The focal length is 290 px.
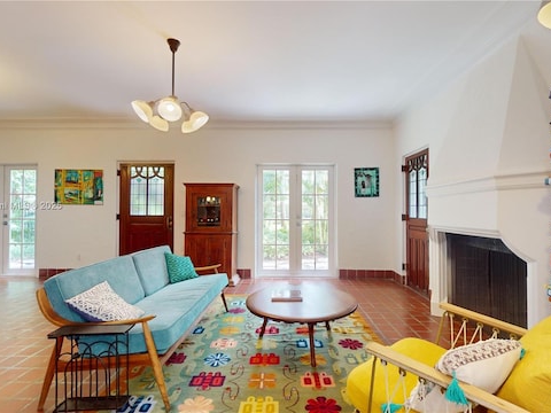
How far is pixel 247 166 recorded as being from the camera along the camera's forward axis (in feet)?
16.5

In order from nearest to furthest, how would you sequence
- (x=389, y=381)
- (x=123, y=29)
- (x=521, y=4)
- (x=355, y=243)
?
(x=389, y=381), (x=521, y=4), (x=123, y=29), (x=355, y=243)

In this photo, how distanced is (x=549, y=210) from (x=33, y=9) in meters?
4.10

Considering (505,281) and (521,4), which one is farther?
(505,281)

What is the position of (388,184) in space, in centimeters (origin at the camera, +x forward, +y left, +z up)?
(489, -193, 38)

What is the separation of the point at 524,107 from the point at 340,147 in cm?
295

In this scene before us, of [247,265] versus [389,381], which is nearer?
[389,381]

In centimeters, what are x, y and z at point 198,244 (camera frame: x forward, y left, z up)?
(465, 122, -61)

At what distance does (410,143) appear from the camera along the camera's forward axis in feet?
14.0

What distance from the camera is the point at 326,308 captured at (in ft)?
7.64

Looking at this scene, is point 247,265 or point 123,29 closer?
point 123,29

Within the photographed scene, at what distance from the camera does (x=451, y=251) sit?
3.16 m

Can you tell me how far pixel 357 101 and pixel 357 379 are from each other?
11.7ft

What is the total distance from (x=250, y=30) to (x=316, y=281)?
3.67 metres

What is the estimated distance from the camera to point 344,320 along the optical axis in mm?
3070

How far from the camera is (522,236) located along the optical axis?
2.10 meters

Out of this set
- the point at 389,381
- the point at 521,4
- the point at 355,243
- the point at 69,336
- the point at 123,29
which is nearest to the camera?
the point at 389,381

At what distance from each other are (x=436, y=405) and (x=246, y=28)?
277cm

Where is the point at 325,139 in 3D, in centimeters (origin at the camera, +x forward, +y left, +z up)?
(497, -86, 115)

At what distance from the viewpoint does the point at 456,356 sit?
109 centimetres

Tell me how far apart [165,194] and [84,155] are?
60.4 inches

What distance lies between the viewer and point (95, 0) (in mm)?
2180

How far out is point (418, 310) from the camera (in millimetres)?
3344
